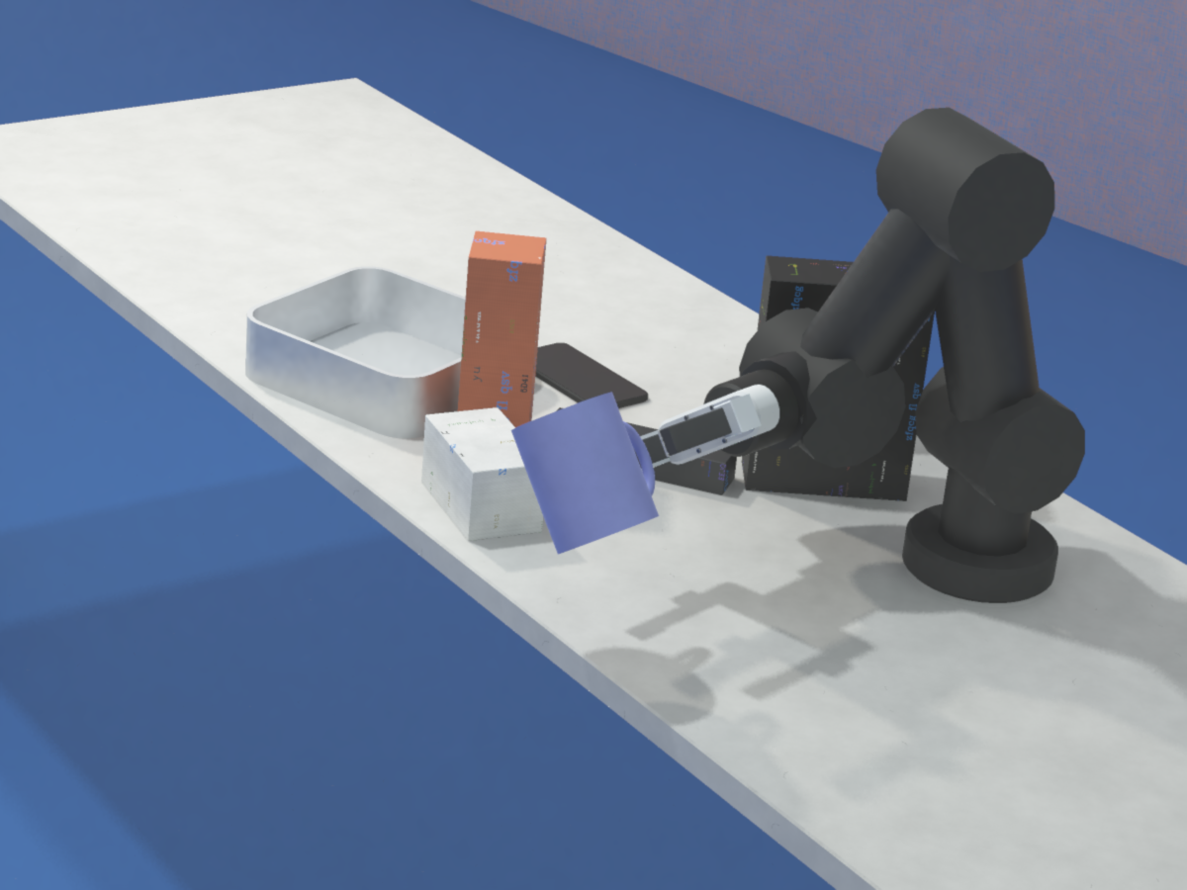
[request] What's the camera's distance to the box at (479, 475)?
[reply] approx. 2.52 m
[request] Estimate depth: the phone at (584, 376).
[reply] approx. 2.89 m
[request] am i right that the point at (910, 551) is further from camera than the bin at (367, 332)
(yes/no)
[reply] no
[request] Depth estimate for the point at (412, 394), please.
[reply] approx. 2.72 m
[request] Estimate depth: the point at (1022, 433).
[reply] approx. 2.46 m
